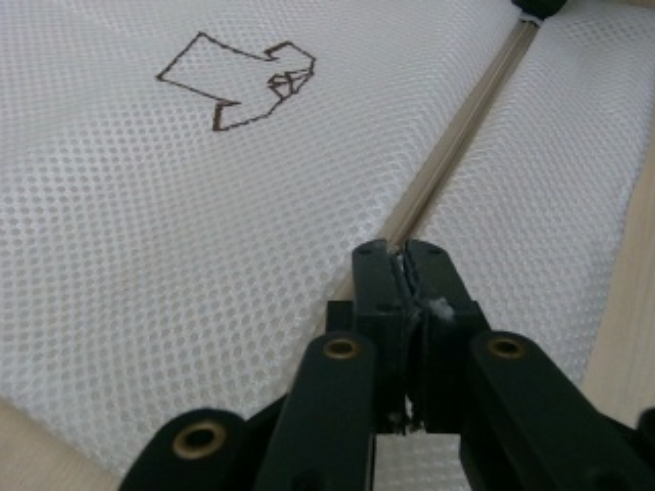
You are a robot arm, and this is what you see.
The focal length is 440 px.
1. the camera and pixel (x=412, y=420) less than 6 inches apart? Answer yes or no.
yes
2. Find the depth of pixel (x=557, y=336). (in inches) Digits only.
5.6
3. Pixel (x=385, y=226) is less than 2.9 inches from camera, true? Answer yes or no.
no
